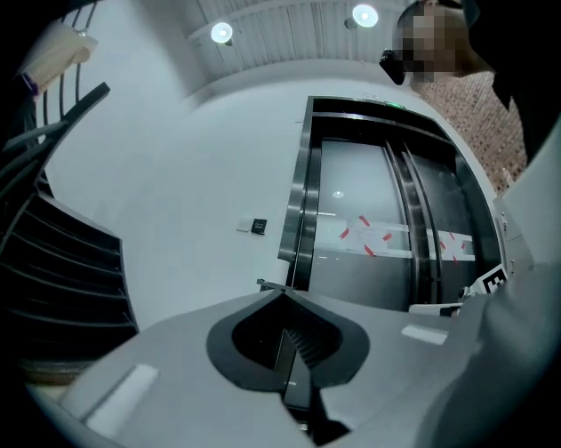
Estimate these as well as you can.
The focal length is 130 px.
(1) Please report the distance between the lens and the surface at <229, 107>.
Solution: 69.2 inches.
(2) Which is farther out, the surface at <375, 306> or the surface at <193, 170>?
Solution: The surface at <193, 170>.
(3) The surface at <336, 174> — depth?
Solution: 41.6 inches.
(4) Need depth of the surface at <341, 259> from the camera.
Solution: 31.5 inches.
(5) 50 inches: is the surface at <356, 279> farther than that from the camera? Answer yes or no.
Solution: No.
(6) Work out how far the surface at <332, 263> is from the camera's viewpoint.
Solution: 31.5 inches.
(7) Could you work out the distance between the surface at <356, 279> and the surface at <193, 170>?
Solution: 65.4 inches.
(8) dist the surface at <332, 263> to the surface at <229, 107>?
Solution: 106.4 inches.
